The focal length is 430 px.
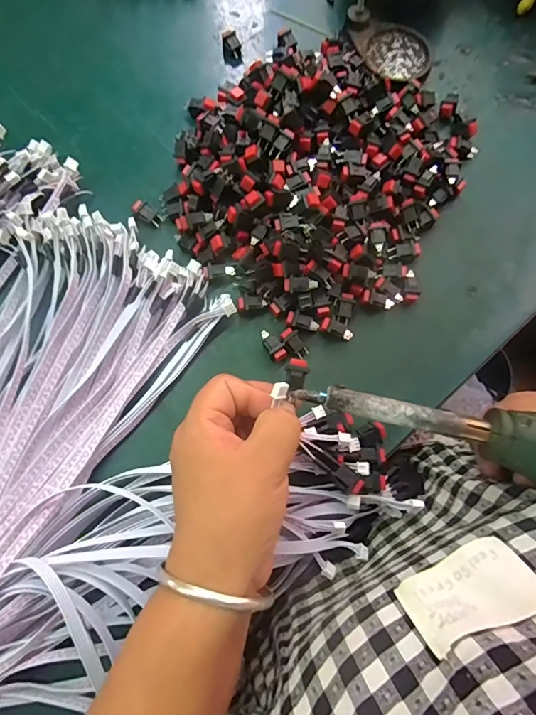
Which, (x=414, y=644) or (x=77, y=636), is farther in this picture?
(x=77, y=636)

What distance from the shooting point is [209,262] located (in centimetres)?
34.0

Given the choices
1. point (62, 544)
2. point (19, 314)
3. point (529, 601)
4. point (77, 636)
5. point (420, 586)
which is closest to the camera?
point (529, 601)

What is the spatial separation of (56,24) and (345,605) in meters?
0.538

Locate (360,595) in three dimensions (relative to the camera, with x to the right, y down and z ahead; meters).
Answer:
(0.048, 0.124, 0.223)

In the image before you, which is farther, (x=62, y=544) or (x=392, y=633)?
(x=62, y=544)

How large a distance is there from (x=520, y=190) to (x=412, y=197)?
0.323 feet

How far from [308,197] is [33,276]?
0.221m

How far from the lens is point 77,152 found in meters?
0.378

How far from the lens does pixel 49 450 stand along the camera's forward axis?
0.300m

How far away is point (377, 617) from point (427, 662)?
29mm

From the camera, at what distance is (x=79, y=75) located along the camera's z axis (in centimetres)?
39.8

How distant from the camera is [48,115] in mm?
386

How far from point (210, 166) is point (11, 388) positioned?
0.739ft

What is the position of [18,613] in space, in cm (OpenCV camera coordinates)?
(-15.2, 15.5, 26.1)

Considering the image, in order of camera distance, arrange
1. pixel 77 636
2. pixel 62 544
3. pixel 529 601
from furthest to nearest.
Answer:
pixel 62 544, pixel 77 636, pixel 529 601

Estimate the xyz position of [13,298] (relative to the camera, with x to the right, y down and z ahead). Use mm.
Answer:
(-197, -46, 332)

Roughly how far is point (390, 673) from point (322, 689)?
31 millimetres

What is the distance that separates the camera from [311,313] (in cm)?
33.4

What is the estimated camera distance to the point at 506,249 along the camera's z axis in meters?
0.365

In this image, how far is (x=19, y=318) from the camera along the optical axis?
12.88 inches

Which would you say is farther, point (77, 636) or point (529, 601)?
point (77, 636)

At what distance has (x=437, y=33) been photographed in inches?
16.39
